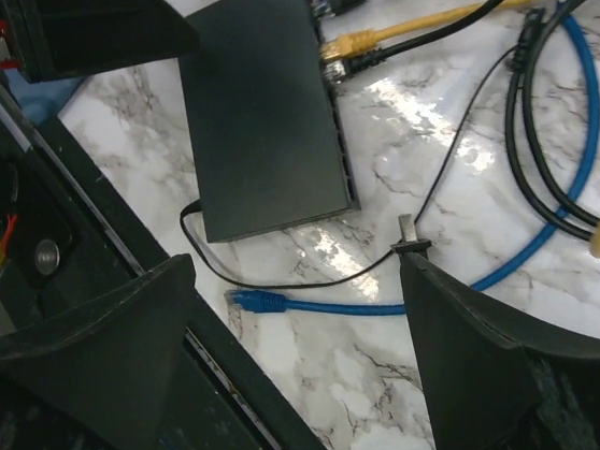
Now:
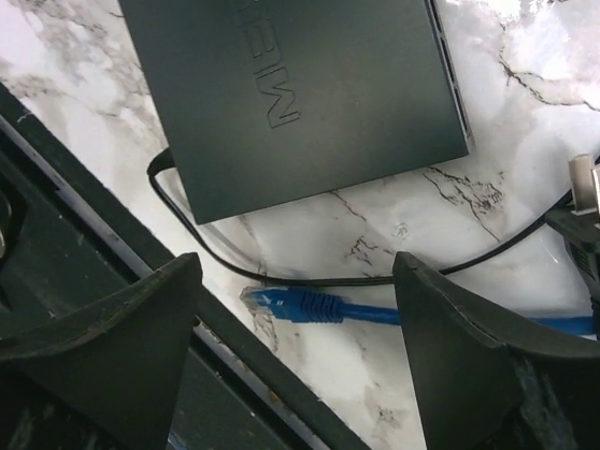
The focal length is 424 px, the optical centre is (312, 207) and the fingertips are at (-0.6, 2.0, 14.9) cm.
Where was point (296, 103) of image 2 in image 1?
[273, 179]
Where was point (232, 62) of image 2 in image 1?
[244, 158]
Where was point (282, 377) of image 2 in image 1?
[241, 360]
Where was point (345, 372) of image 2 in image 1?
[283, 351]
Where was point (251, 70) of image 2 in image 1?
[253, 162]
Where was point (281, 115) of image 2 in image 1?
[264, 184]
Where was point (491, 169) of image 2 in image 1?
[369, 223]
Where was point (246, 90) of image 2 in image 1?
[249, 171]
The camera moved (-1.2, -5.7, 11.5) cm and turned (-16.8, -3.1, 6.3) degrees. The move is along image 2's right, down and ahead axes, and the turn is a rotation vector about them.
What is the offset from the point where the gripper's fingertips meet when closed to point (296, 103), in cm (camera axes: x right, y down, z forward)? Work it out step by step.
Match in image 1: (273, 179)
Lens distortion: small
Without the rotation = (273, 179) rotated by (16.8, 3.1, -6.3) degrees = (284, 52)
Shift in y = 52 − 103 = -51 px
Pixels from centre = 52 − 207 = -155 px
Depth = (focal length × move down − pixels from centre × move ahead) / shift = (424 × (-5.7) − (-155) × 11.5) / (-51) = (-2416.8 − (-1782.5)) / (-51) = -634.3 / (-51) = 12.4 cm
Right of the camera = (x − centre x) × depth / focal length = (296 − 312) × 12.4 / 424 = -0.5 cm
Down from the camera = (y − centre y) × depth / focal length = (103 − 207) × 12.4 / 424 = -3.0 cm
Offset = (right, down, depth) − fingertips = (-0.5, -3.0, 12.4) − (-0.6, 2.0, 14.9) = (0.1, -5.0, -2.5) cm
Between the fingers? no
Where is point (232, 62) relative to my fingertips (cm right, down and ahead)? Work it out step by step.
Match in image 1: (244, 158)
Lens distortion: small, but there's too little parallax to triangulate reliably
Depth by eye ≈ 13.4 cm
Right of the camera = (x − centre x) × depth / focal length = (232 − 312) × 13.4 / 424 = -2.5 cm
Down from the camera = (y − centre y) × depth / focal length = (62 − 207) × 13.4 / 424 = -4.6 cm
Offset = (right, down, depth) − fingertips = (-2.5, -4.6, 13.4) − (-0.6, 2.0, 14.9) = (-1.9, -6.6, -1.5) cm
Between the fingers? no
